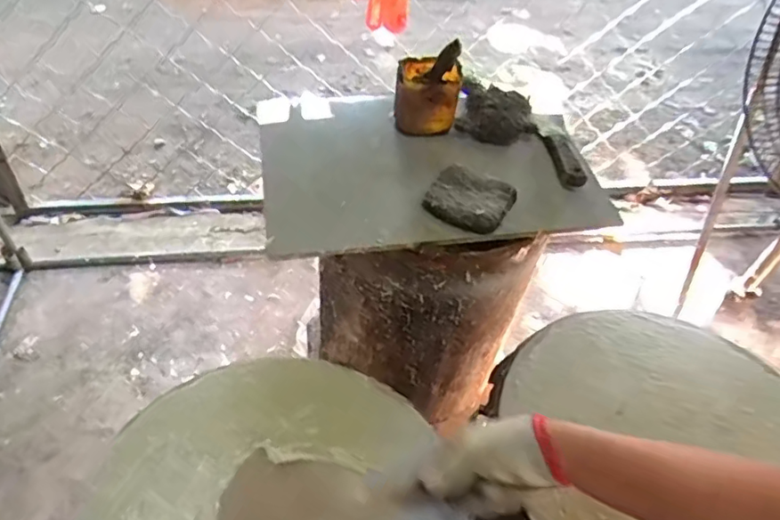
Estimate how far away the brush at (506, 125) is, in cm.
85.8
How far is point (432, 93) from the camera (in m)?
0.788
